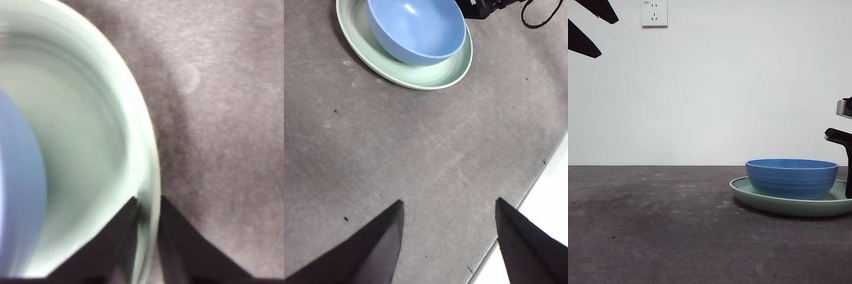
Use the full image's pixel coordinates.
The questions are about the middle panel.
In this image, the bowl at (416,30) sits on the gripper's left.
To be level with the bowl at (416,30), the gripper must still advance 337 millimeters.
